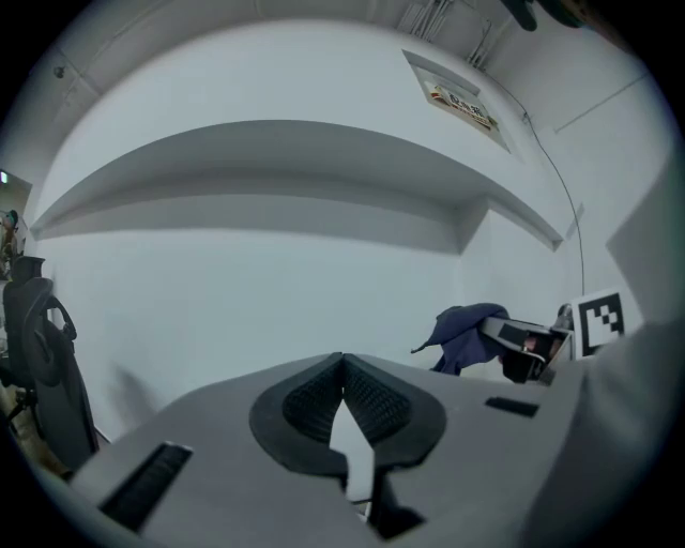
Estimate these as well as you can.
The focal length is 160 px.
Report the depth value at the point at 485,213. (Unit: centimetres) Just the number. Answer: 33.1
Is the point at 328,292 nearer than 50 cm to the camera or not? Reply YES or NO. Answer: YES
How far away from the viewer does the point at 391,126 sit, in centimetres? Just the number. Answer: 23.4
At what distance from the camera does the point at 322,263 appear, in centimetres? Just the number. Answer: 36.8
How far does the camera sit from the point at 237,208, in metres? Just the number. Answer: 0.346
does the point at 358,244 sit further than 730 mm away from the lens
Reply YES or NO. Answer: NO
